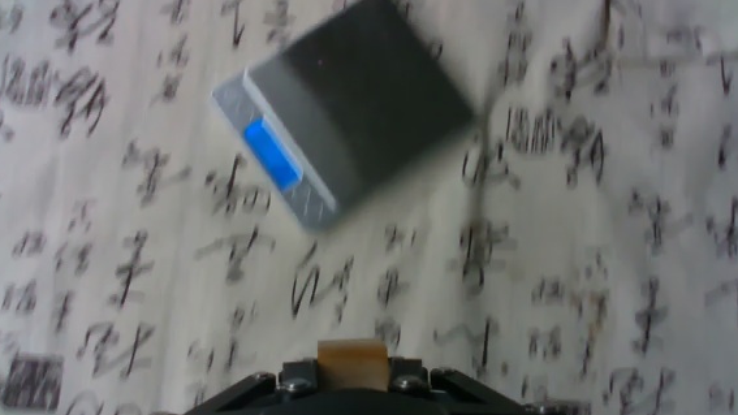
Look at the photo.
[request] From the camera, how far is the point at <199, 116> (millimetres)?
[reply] Approximately 353mm
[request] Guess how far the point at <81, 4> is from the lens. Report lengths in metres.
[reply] Approximately 0.355m
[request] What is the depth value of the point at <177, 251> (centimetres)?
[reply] Approximately 34.4cm
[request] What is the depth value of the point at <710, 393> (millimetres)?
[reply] Approximately 350mm
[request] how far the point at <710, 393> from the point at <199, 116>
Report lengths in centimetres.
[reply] Approximately 34.4cm
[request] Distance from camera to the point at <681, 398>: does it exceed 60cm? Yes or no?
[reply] No
